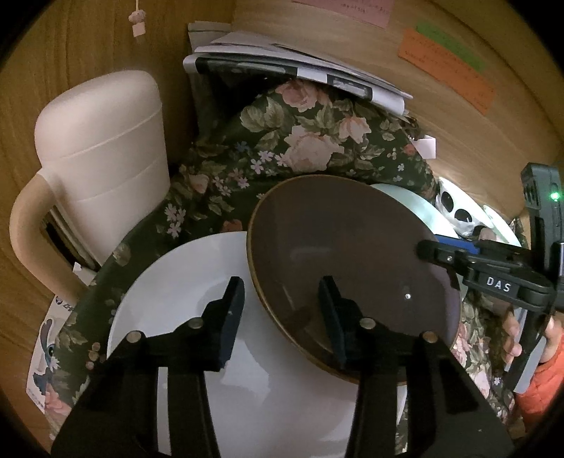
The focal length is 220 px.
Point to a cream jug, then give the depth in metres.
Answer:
(105, 158), 0.068 metres

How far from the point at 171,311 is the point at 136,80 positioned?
0.440 ft

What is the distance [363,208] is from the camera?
0.201 meters

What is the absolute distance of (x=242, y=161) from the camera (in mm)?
217

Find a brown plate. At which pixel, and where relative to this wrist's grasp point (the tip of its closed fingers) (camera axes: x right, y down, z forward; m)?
(352, 253), offset (0.058, -0.013, 0.042)

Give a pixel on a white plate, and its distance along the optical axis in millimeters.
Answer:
(183, 281), 131 millimeters

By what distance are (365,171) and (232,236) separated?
0.168 metres

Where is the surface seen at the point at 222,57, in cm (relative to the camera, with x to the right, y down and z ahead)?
(-4.9, -14.0, 13.3)

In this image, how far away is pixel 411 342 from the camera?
6.5 centimetres

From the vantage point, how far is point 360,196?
205mm

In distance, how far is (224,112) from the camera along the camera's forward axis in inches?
10.00

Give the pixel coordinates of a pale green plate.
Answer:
(412, 204)

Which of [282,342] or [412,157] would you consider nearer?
[282,342]

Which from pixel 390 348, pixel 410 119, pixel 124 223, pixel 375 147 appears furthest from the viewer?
pixel 410 119

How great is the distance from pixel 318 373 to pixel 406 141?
0.826 ft

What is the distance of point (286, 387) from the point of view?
11.1 cm

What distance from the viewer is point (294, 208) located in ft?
0.564

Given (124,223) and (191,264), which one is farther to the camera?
(191,264)

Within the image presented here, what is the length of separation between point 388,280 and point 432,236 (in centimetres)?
8.1

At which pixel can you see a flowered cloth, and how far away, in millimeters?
[310,141], 200 millimeters

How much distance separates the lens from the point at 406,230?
193 mm

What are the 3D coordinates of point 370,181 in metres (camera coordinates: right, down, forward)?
(0.112, -0.058, 0.255)
